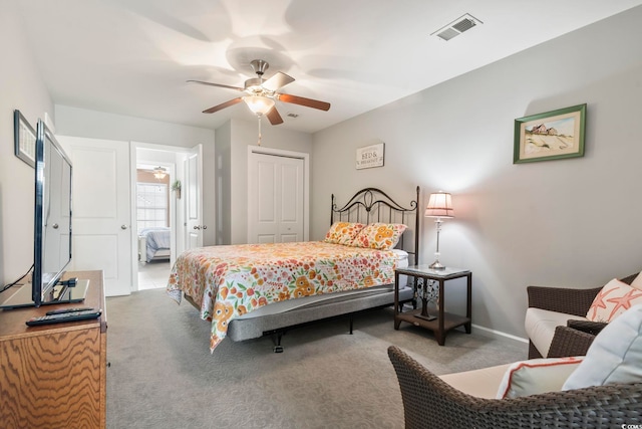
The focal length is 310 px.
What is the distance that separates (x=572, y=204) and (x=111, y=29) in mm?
3741

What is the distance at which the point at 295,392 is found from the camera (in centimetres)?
202

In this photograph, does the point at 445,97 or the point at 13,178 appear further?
the point at 445,97

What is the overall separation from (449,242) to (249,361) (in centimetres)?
225

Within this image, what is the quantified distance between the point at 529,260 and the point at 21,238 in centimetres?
392

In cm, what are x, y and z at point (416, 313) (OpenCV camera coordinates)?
(97, 101, 319)

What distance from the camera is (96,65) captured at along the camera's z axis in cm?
293

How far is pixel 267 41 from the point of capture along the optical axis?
2.51 m

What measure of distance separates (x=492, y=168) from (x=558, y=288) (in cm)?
119

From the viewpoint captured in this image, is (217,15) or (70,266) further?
(70,266)

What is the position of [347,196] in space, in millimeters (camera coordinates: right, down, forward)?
(395, -268, 4668)

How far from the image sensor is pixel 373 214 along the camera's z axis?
4.24 m

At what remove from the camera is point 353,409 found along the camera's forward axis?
184cm

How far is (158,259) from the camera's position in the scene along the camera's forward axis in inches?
304

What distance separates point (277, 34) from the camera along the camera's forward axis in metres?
2.41

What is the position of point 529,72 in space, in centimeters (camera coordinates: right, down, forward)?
(176, -120, 266)

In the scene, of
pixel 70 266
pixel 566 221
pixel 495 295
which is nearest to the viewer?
pixel 566 221

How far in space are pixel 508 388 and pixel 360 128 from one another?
13.0ft

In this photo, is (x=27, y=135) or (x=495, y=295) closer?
(x=27, y=135)

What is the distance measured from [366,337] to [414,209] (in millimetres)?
1552

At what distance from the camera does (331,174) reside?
499cm

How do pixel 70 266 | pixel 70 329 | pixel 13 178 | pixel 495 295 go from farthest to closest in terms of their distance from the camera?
1. pixel 70 266
2. pixel 495 295
3. pixel 13 178
4. pixel 70 329

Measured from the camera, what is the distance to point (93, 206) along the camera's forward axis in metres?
4.27
